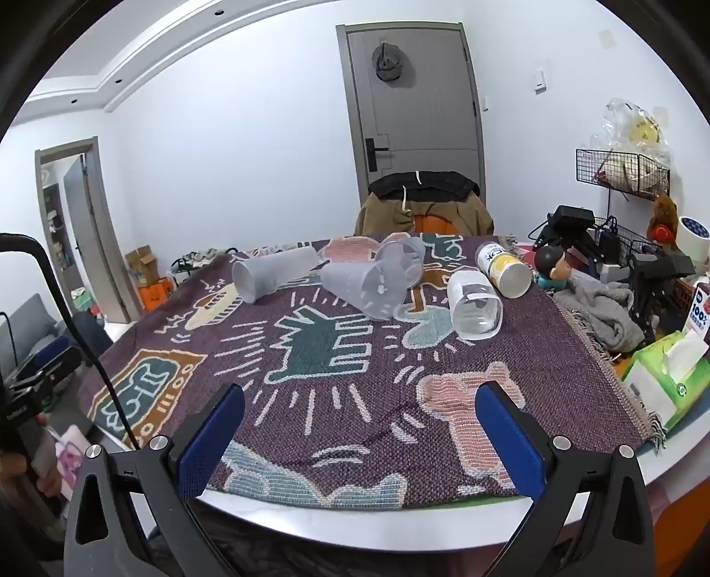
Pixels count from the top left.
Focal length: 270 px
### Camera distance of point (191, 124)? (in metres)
1.508

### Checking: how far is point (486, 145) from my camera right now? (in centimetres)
144.5

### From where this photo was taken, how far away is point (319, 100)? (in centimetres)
145.3

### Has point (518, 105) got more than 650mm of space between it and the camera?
yep

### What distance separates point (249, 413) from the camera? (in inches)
10.6

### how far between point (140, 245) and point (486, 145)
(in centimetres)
314.4

